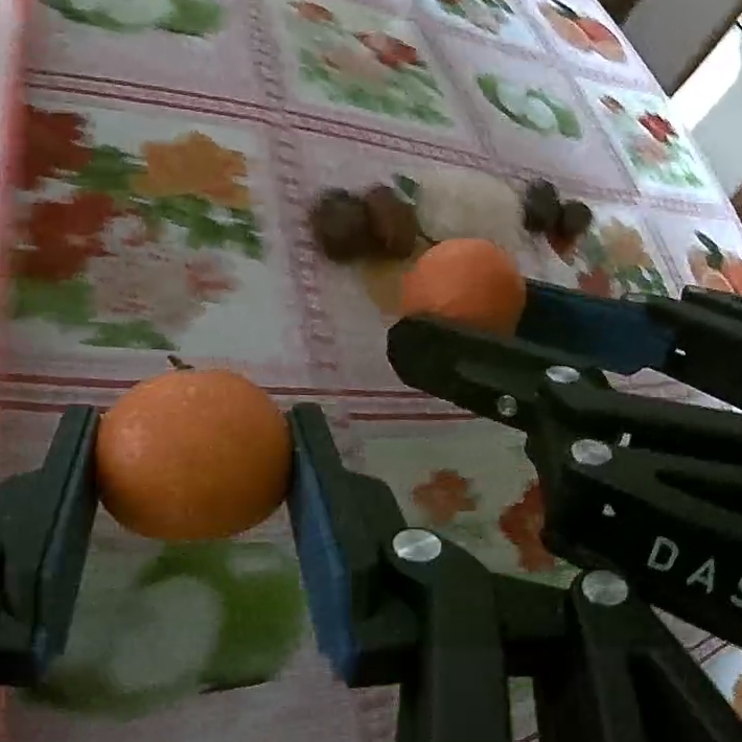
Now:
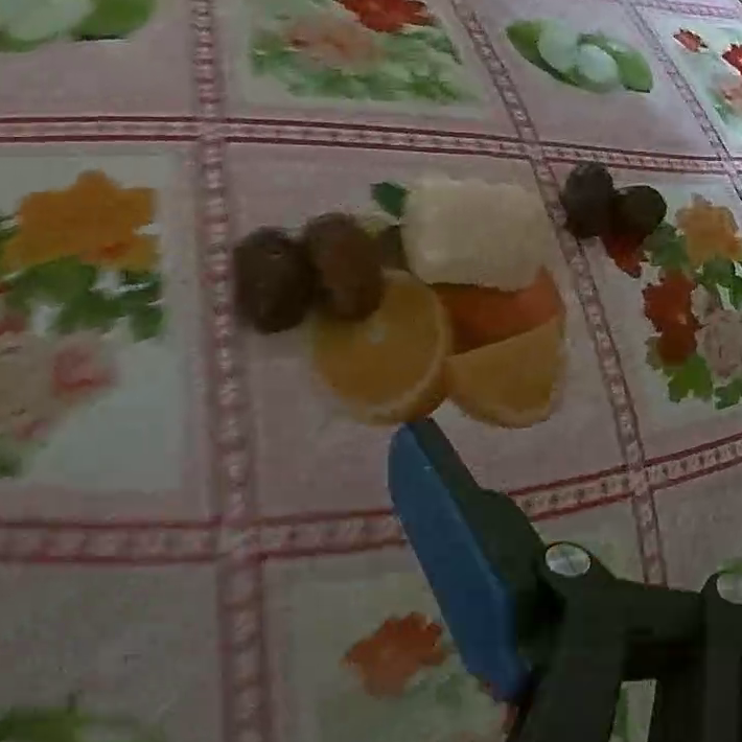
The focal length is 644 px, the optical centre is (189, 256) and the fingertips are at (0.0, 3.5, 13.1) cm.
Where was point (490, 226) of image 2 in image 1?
[486, 210]
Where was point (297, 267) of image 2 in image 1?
[362, 217]
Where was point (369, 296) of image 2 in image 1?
[406, 246]
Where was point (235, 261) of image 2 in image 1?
[309, 212]
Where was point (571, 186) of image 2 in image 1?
[528, 194]
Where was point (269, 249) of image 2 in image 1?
[341, 202]
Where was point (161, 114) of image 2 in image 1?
[238, 99]
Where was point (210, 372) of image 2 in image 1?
[299, 287]
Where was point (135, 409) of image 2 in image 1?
[251, 307]
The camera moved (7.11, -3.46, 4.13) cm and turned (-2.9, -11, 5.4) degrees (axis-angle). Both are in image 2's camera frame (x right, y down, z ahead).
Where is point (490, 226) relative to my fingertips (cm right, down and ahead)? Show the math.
Match in image 1: (486, 210)
Lens distortion: too large to triangulate
Depth by eye ≈ 15.8 cm
Right of the camera ≈ 8.0 cm
Down from the camera ≈ -0.8 cm
From the fingertips = (right, down, depth) - fingertips = (8.0, -0.8, 15.8) - (0.0, 3.5, 13.1) = (8.0, -4.3, 2.7) cm
Would the fingertips close on that exact spot? no
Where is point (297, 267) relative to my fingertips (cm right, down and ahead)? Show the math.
Match in image 1: (362, 217)
Lens distortion: small
With the camera's turn undone = (362, 217) rotated by (2.9, 11, -5.4) degrees = (498, 156)
Parallax in x = 498 - 297 = 201 px
Pixels from centre = 498 - 189 = 309 px
Depth = (focal length × move right - pixels from centre × move ahead) / parallax = (644 × 7.11 - 309 × 4.13) / 201 = (4578.84 - 1276.17) / 201 = 3302.67 / 201 = 16.4 cm
Right of the camera = (x - centre x) × depth / focal length = (297 - 189) × 16.4 / 644 = 2.8 cm
Down from the camera = (y - centre y) × depth / focal length = (267 - 256) × 16.4 / 644 = 0.3 cm
From the fingertips = (right, down, depth) - fingertips = (2.8, 0.3, 16.4) - (0.0, 3.5, 13.1) = (2.8, -3.2, 3.3) cm
Would the fingertips close on that exact spot? no
